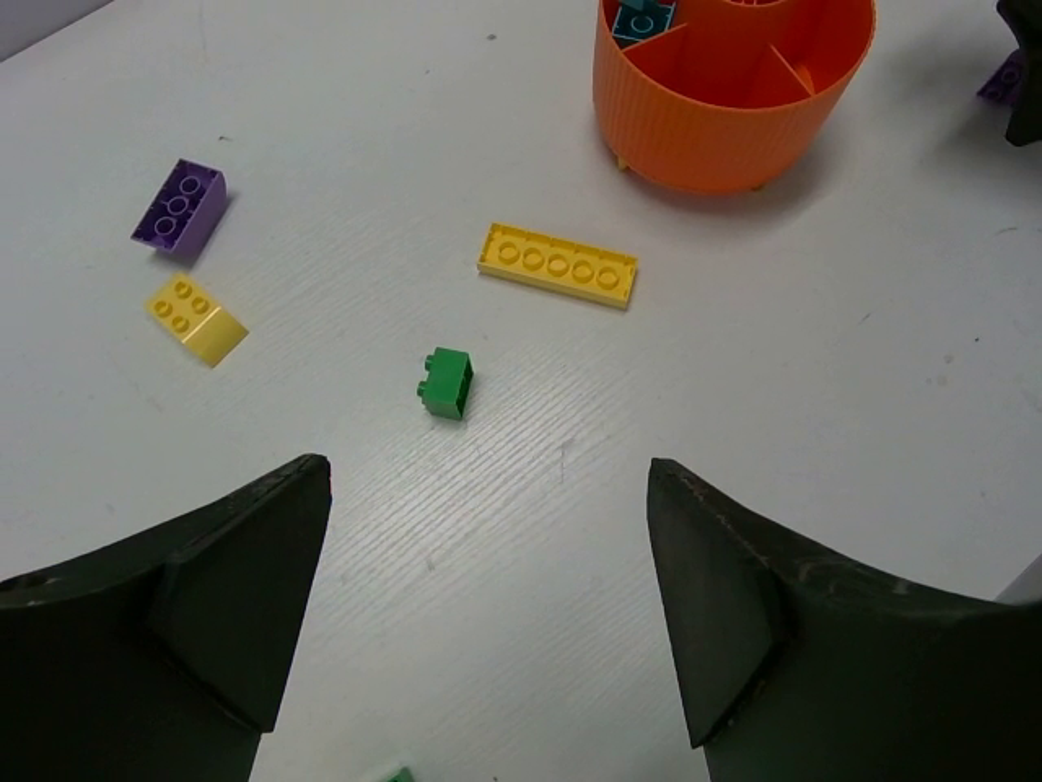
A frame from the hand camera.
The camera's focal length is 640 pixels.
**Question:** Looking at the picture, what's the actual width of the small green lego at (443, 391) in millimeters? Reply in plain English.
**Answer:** That'd be about 25 mm.

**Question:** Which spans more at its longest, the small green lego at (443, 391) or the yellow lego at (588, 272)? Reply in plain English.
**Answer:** The yellow lego, I'd say.

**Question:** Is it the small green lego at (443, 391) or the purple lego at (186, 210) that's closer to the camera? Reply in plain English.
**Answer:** The small green lego is in front.

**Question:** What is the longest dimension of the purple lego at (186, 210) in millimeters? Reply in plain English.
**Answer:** I'd put the purple lego at (186, 210) at 63 mm.

